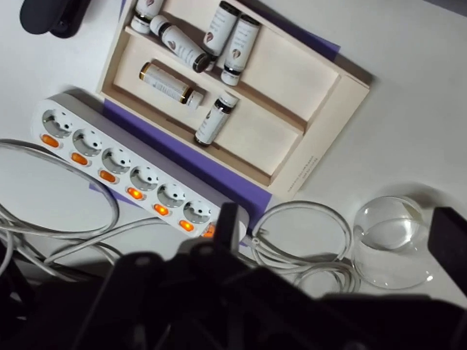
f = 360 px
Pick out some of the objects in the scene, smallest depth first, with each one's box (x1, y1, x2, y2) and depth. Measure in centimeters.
- small glass bottle: [202, 1, 240, 71], 40.0 cm
- small glass bottle: [221, 15, 261, 86], 40.3 cm
- small glass bottle: [150, 15, 210, 72], 40.4 cm
- small glass bottle: [139, 62, 204, 109], 43.9 cm
- small glass bottle: [195, 92, 239, 147], 44.8 cm
- wooden tray: [99, 0, 369, 199], 45.6 cm
- white power strip: [32, 93, 233, 237], 48.4 cm
- purple sheet: [104, 4, 340, 228], 52.8 cm
- clear glass cup: [353, 196, 438, 289], 54.0 cm
- white cable: [243, 201, 360, 293], 56.1 cm

